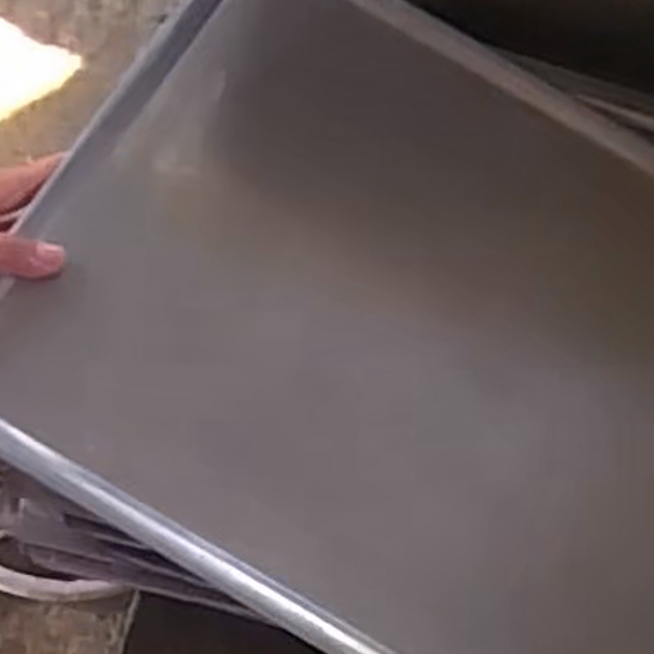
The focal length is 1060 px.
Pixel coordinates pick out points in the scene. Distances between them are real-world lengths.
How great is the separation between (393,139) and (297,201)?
0.204 ft

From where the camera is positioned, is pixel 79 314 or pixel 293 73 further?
pixel 293 73

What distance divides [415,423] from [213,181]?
0.17m

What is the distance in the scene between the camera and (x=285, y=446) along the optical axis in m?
0.54

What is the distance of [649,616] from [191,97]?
0.36 m

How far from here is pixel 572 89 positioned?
624mm

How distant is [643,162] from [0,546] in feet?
2.27

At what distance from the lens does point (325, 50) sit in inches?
23.62

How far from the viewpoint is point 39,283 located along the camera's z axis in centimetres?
53.2

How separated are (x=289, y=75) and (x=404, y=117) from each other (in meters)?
0.07

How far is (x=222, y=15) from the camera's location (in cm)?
59.6

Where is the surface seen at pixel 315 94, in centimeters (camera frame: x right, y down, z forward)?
(-0.6, -12.2, 59.4)

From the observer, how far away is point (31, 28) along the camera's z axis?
5.474ft

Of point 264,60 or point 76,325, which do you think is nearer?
point 76,325

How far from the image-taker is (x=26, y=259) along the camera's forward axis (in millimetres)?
523

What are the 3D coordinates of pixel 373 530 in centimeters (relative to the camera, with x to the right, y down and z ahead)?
(2.4, 10.4, 53.0)

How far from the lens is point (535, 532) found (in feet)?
1.74

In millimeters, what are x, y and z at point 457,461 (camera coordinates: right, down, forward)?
(67, 69, 538)

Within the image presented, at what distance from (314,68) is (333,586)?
27.8 cm

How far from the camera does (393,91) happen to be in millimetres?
598
